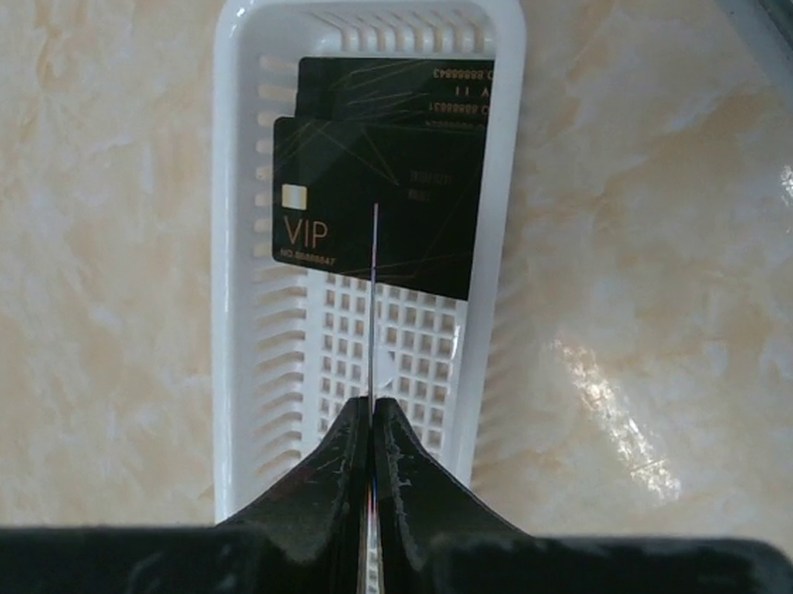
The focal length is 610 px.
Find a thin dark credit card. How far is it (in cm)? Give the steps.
Pixel: (350, 165)
Edge pixels: (365, 278), (380, 124)
Size in pixels = √((380 − 365)² + (278 − 124)²) = 155 px
Physical size ≈ 5.4 cm
Distance from the camera = focal length × physical size / size in pixels = 610 × 5.4 / 155 = 21.3 cm
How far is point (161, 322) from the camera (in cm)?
30.6
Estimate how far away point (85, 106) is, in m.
0.296
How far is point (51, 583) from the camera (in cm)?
3.1
